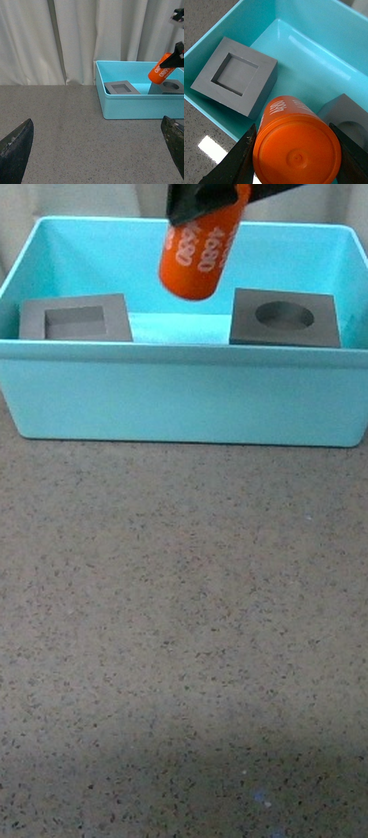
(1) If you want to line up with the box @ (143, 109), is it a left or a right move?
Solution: right
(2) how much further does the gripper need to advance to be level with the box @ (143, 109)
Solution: ~29.4 centimetres
